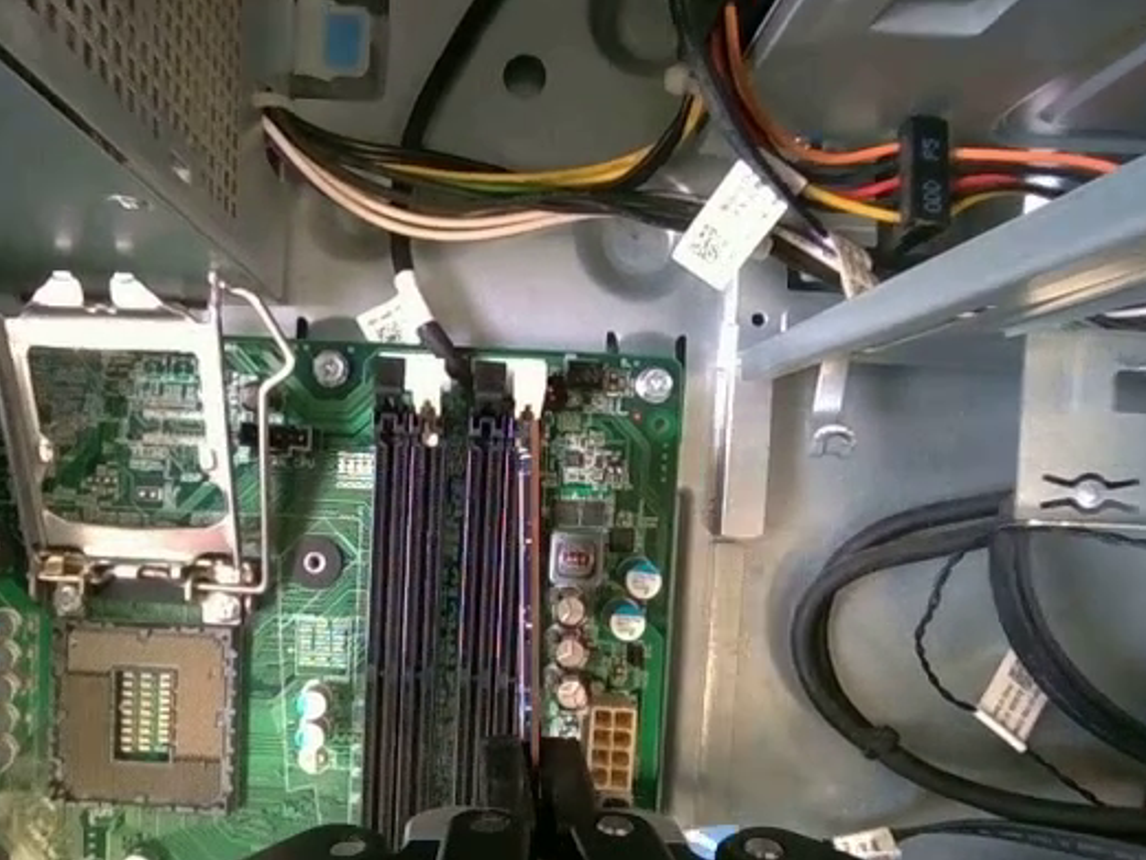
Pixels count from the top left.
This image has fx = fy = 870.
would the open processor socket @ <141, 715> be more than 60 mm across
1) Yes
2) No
2

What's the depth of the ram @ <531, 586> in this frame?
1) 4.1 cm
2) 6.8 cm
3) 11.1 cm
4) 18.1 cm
4

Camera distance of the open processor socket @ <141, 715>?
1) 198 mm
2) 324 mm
1

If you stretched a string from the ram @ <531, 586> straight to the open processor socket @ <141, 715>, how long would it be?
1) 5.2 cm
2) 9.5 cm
2

